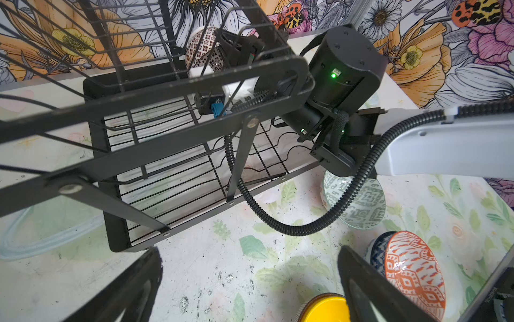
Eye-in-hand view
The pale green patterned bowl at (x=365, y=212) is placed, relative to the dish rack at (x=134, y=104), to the right in this shot.
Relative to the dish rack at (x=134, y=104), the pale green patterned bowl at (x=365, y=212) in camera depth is farther.
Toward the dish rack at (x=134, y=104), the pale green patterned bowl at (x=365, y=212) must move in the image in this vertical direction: up.
